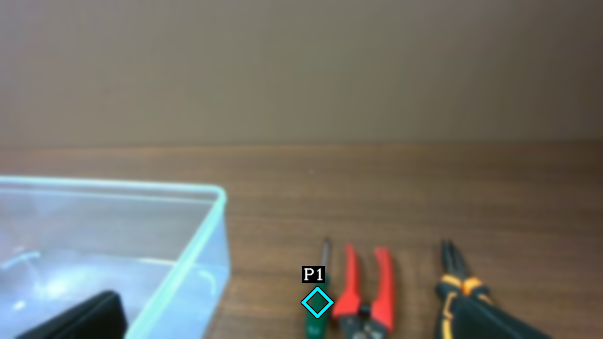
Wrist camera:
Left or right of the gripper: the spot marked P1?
right
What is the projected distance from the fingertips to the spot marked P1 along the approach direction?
157 mm
